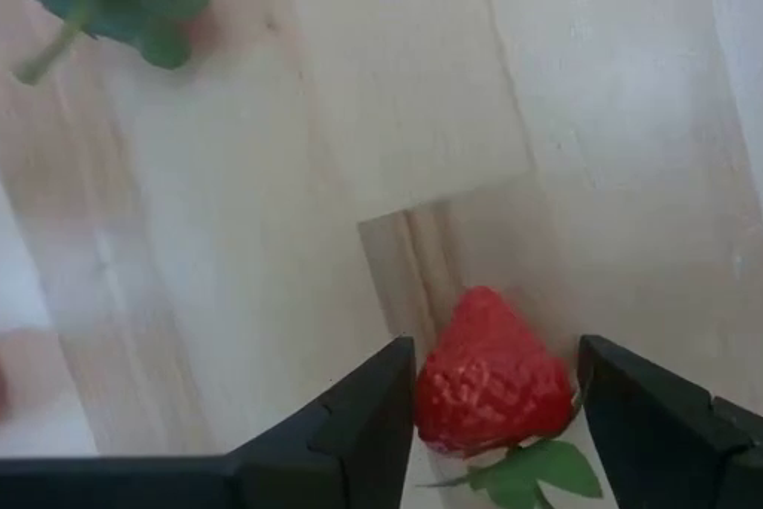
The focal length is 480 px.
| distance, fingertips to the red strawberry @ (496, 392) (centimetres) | 2 |
